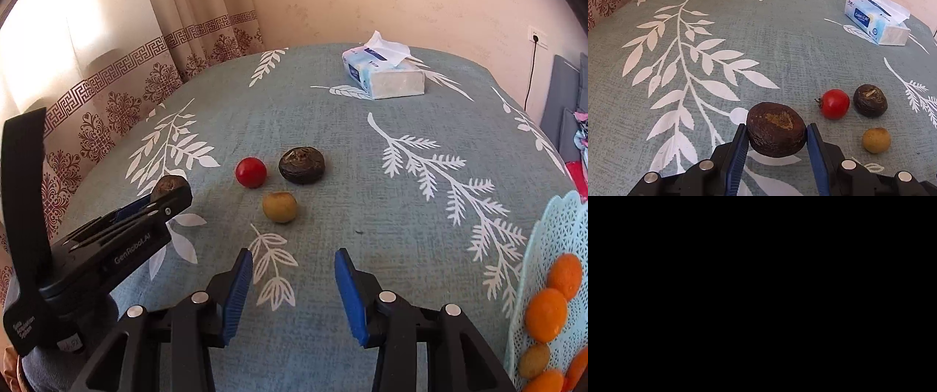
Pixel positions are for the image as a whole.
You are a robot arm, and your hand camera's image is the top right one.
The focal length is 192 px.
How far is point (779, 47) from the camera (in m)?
0.246
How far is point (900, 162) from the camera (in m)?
0.149
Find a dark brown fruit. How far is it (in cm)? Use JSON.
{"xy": [775, 129], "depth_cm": 11.2}
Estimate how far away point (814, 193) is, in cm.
12.4
